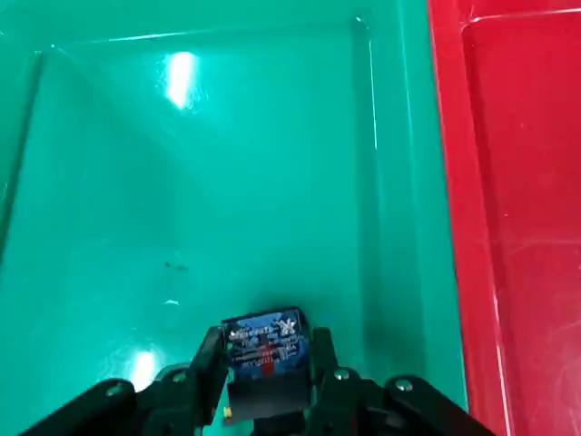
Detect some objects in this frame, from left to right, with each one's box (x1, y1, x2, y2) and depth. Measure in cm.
1. green plastic tray: [0, 0, 466, 434]; 20.2 cm
2. red plastic tray: [430, 0, 581, 436]; 19.0 cm

